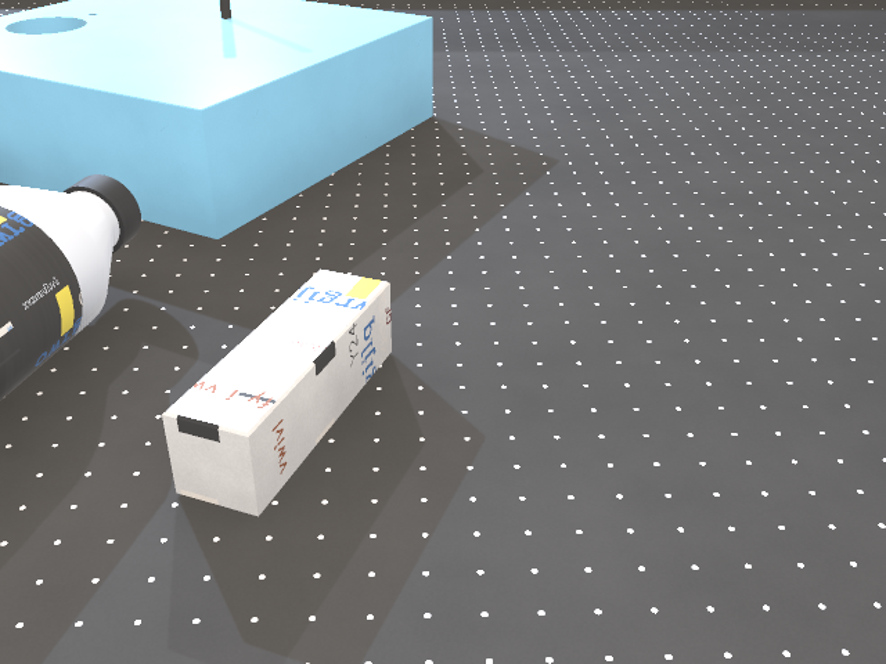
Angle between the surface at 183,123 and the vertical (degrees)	0
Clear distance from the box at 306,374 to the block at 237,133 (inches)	4.1
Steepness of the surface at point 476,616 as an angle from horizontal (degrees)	0
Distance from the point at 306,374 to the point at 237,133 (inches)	7.1
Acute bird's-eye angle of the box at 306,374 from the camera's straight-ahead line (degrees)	21
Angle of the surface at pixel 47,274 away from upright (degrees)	24
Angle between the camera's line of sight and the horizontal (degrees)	31
